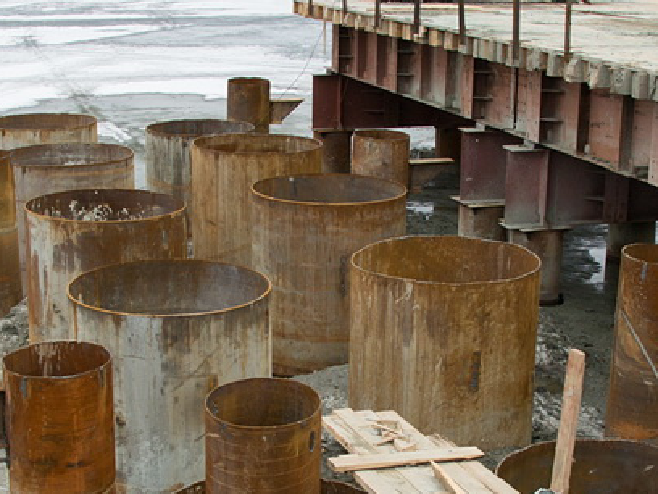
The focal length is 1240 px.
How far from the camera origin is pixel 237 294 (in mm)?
9850

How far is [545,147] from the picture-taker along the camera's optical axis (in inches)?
491

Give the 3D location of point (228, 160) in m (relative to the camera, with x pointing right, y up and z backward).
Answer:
(-1.02, 0.86, -12.58)

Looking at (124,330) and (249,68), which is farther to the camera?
(249,68)

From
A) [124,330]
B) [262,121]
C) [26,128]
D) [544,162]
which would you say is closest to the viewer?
[124,330]

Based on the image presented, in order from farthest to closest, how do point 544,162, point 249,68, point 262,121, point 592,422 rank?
1. point 249,68
2. point 262,121
3. point 544,162
4. point 592,422

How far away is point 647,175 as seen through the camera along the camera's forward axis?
34.8 feet

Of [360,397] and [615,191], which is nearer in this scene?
[360,397]

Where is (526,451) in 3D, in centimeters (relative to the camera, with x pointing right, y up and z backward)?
(121, -125, -755)

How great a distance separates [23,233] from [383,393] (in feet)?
12.7

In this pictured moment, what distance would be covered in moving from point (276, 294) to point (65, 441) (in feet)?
14.5

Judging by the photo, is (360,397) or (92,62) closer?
(360,397)

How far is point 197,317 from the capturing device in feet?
27.1

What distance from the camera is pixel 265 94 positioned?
58.9 feet

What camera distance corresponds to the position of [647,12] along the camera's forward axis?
703 inches

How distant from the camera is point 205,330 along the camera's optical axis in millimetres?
8288

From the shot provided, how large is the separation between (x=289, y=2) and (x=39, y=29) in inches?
400

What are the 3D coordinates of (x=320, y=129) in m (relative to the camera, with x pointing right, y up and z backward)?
(-0.13, 1.73, -18.60)

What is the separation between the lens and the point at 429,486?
674cm

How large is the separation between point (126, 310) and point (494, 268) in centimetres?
307

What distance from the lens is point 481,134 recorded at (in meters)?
13.2

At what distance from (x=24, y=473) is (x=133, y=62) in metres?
24.0

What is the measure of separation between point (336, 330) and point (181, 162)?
4494mm
